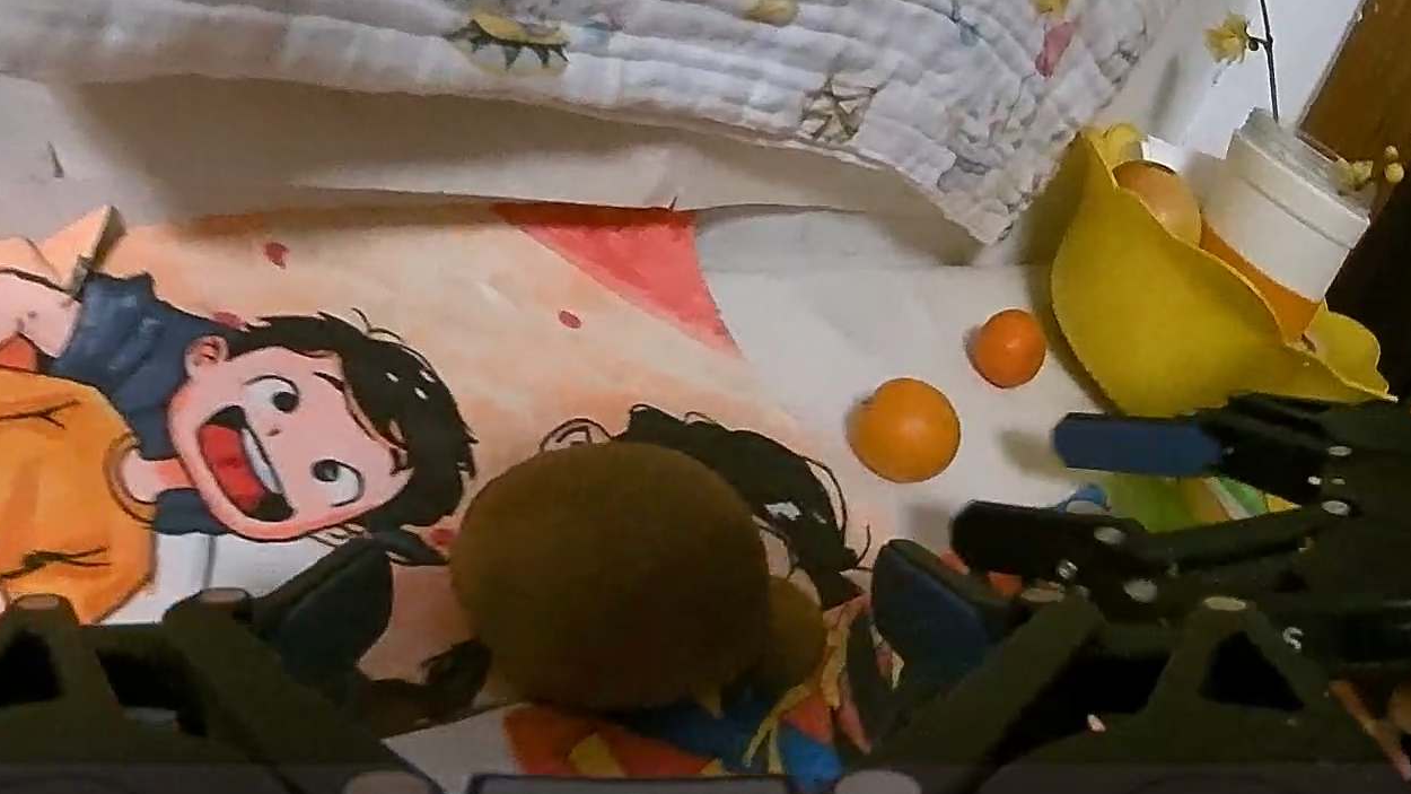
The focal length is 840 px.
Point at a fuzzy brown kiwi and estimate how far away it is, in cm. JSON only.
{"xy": [608, 575], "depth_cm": 15.8}
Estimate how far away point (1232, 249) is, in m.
0.32
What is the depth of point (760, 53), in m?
0.24
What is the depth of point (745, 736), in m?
0.18
